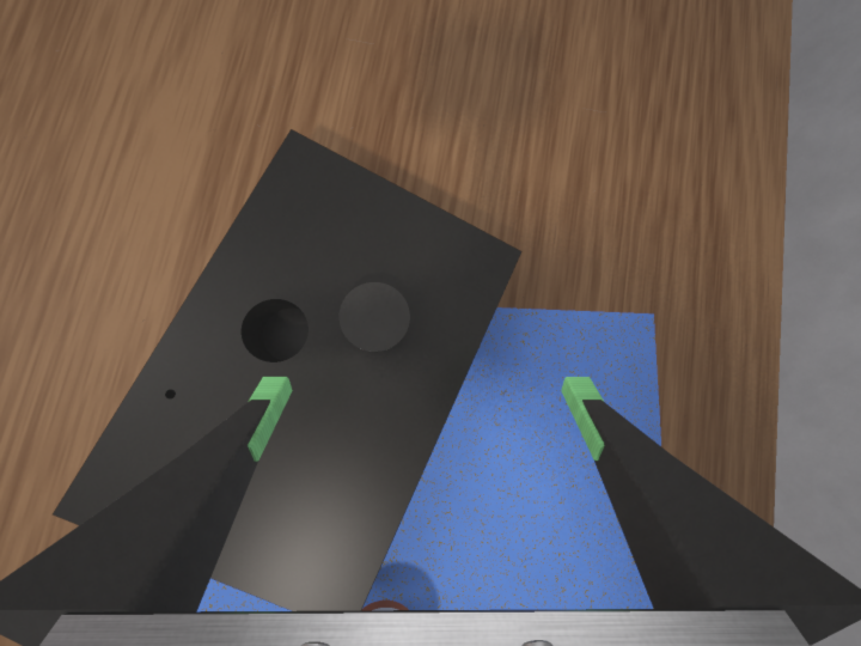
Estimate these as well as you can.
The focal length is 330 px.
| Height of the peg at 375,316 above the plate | 1.0 cm |
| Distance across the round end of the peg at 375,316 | 3.2 cm |
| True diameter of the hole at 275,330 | 3.0 cm |
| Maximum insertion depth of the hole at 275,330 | 2.9 cm |
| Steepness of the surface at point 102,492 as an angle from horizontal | 0° |
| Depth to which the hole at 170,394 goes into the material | 0.4 cm |
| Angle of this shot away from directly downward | 10° |
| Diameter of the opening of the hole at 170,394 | 0.4 cm |
